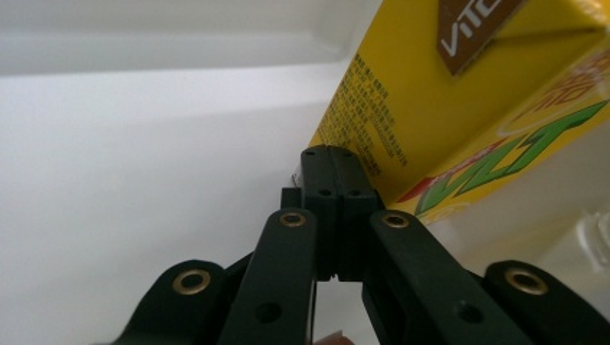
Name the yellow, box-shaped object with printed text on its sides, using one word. Carton
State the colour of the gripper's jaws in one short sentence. The gripper's jaws are black.
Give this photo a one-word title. Gripper
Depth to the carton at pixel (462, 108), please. 6.3cm
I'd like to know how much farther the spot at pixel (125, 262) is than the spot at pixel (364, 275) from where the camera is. 2.8cm
